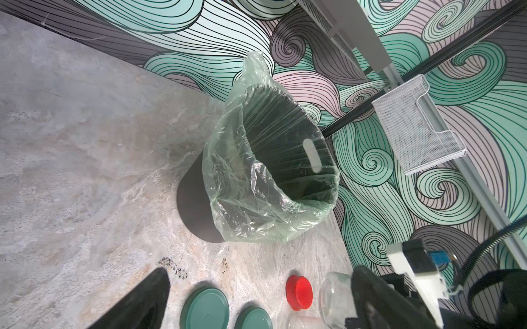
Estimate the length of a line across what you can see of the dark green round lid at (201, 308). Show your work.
Actual size ≈ 8.2 cm
Opposite edges: (182, 308), (228, 308)
Size in the image = 228 - 182 = 46 px
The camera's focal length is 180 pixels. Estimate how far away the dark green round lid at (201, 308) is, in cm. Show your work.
Distance = focal length · actual size / size in the image = 180 · 8.2 / 46 = 32.1 cm
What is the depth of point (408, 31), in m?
0.531
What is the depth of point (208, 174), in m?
0.226
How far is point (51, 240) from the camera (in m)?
0.250
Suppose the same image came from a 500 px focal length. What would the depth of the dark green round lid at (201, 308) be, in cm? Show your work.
Distance = focal length · actual size / size in the image = 500 · 8.2 / 46 = 89.1 cm
